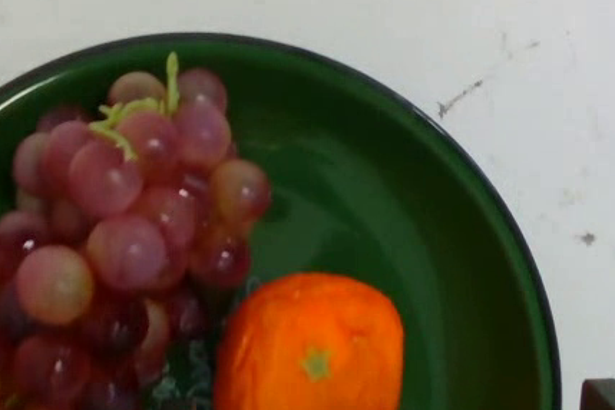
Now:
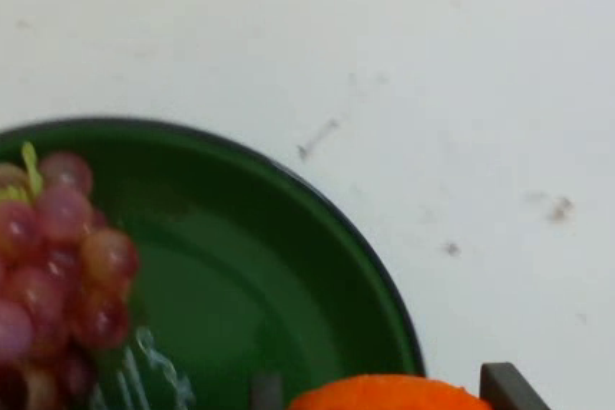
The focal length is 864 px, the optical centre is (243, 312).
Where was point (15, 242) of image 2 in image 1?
[150, 159]
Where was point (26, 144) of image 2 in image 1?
[172, 53]
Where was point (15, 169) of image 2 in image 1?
[153, 80]
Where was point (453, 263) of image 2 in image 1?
[588, 253]
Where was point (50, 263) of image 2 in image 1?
[182, 187]
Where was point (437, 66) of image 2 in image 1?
[596, 39]
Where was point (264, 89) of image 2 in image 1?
[409, 36]
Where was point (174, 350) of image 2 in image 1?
hidden
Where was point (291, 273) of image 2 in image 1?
[420, 238]
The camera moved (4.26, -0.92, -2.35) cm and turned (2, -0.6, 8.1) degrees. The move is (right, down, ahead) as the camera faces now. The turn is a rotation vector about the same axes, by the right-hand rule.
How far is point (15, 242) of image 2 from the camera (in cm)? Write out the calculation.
Same point in image 1: (150, 159)
Lens distortion: small
Without the rotation = (150, 159) rotated by (-2, 0.6, -8.1) degrees = (141, 204)
Disparity in x = 141 - 15 = 126 px
Pixels from centre = 141 - 243 = -102 px
Depth = (focal length · move right - pixels from centre · move ahead) / disparity = (864 · 4.26 - (-102) · (-2.35)) / 126 = (3680.64 - 239.7) / 126 = 3440.94 / 126 = 27.3 cm
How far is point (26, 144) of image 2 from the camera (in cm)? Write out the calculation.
Same point in image 1: (172, 53)
Lens distortion: small
Without the rotation = (172, 53) rotated by (-2, 0.6, -8.1) degrees = (148, 97)
Disparity in x = 148 - 26 = 122 px
Pixels from centre = 148 - 243 = -95 px
Depth = (focal length · move right - pixels from centre · move ahead) / disparity = (864 · 4.26 - (-95) · (-2.35)) / 122 = (3680.64 - 223.25) / 122 = 3457.39 / 122 = 28.3 cm
